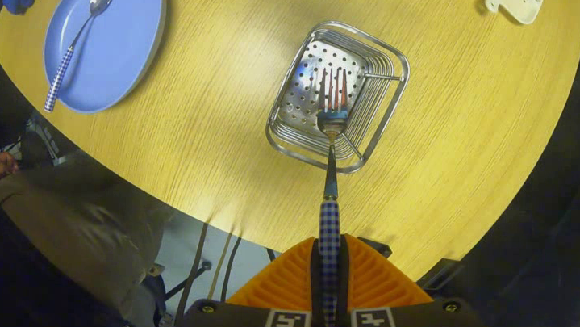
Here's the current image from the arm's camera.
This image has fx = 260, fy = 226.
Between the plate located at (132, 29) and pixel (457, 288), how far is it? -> Around 682mm.
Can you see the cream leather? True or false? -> false
